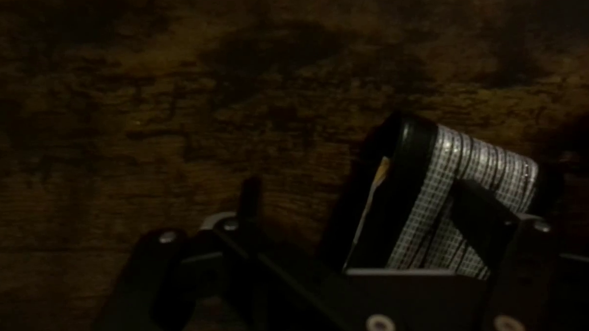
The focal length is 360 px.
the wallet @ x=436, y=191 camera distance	16 centimeters
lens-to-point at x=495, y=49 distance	17 centimeters
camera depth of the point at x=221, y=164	17 centimeters
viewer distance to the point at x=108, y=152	16 centimeters
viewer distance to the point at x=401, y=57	16 centimeters
